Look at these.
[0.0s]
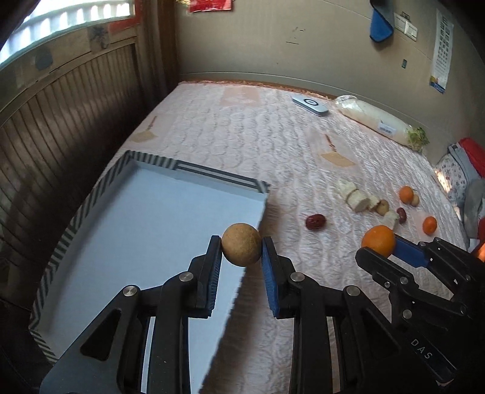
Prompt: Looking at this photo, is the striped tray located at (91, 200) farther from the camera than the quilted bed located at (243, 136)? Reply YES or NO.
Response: NO

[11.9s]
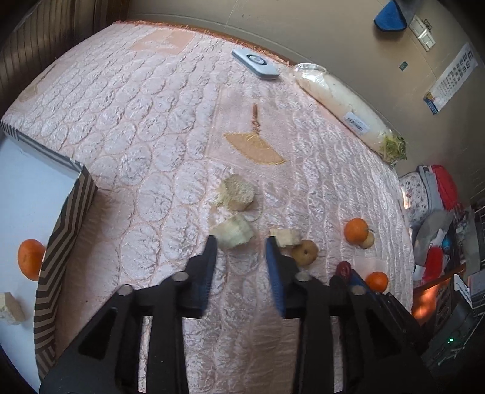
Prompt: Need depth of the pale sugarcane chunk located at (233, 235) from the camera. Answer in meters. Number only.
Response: 0.139

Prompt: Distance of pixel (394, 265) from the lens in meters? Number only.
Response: 0.231

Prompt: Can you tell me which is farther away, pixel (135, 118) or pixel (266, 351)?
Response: pixel (135, 118)

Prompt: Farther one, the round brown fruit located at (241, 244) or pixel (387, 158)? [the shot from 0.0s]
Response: pixel (387, 158)

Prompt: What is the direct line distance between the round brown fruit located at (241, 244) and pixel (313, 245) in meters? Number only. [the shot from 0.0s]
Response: 0.138

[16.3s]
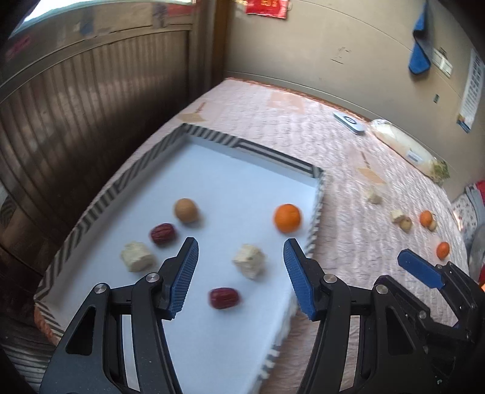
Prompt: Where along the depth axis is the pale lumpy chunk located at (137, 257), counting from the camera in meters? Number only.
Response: 0.141

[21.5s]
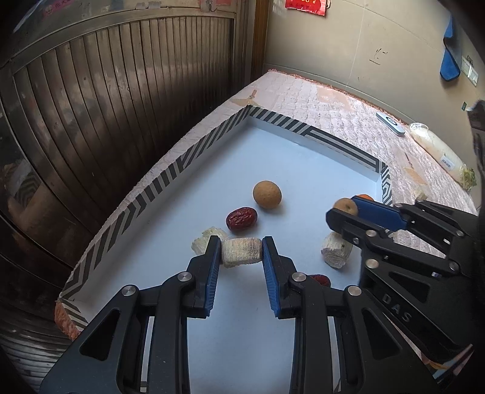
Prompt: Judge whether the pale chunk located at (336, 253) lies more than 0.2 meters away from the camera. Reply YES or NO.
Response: NO

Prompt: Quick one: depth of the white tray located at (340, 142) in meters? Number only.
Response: 0.221

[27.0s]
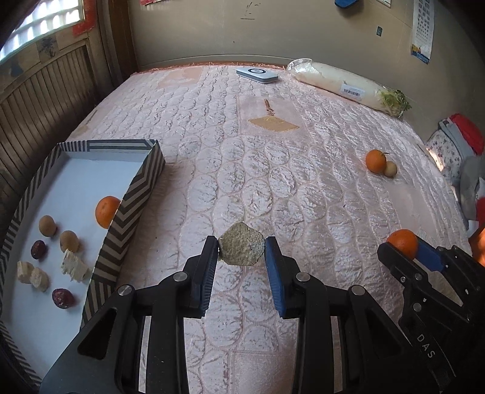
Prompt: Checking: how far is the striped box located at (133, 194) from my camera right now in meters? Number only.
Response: 0.148

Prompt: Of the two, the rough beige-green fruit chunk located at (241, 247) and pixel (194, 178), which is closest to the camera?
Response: rough beige-green fruit chunk located at (241, 247)

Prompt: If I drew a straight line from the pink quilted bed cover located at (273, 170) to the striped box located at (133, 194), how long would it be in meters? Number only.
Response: 0.148

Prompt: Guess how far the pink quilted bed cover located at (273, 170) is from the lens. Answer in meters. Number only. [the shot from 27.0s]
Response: 0.208

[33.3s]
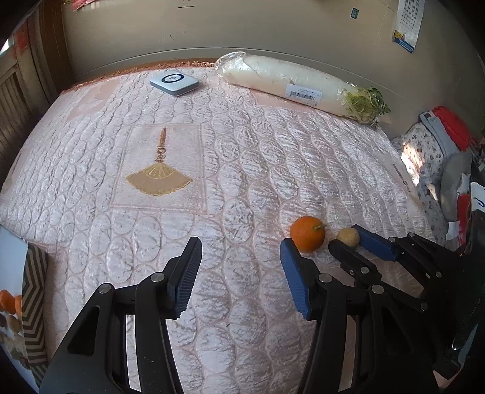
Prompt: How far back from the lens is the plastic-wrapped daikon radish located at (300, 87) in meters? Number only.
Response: 0.252

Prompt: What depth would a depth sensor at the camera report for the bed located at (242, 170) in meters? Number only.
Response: 0.205

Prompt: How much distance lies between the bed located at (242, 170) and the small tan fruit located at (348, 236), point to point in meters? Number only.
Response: 0.131

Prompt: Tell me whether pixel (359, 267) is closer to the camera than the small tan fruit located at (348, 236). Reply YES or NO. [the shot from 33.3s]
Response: YES

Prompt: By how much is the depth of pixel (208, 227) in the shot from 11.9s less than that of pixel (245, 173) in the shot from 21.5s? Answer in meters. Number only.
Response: 0.064

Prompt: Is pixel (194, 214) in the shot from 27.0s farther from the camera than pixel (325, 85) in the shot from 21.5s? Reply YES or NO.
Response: NO

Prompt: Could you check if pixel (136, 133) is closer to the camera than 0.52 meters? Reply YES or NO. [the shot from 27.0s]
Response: YES

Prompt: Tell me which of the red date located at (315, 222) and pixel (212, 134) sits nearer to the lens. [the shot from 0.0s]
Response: red date located at (315, 222)

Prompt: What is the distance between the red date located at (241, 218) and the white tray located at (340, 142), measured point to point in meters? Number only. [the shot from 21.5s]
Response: 0.174

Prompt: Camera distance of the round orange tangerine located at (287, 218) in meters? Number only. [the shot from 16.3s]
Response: 0.192

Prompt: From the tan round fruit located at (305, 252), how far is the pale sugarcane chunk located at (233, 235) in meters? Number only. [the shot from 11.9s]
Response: 0.068

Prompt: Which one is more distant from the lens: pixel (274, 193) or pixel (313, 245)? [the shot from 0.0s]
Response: pixel (274, 193)

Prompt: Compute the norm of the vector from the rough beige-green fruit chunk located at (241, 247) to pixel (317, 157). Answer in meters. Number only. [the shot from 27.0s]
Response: 0.168

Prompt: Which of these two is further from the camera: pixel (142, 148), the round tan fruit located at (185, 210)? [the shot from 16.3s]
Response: pixel (142, 148)

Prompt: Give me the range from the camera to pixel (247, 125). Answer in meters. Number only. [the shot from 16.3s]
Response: 0.353

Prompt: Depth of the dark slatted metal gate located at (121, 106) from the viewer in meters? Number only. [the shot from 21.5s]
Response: 0.234

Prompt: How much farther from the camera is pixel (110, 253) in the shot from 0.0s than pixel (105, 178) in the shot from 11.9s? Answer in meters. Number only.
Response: 0.054

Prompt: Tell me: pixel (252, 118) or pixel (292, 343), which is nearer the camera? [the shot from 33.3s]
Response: pixel (292, 343)

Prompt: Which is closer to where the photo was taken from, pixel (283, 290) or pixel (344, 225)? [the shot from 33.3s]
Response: pixel (283, 290)

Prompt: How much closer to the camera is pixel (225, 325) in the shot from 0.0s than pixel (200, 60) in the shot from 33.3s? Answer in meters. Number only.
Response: 0.219

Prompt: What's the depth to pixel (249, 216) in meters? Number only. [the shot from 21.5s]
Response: 0.164

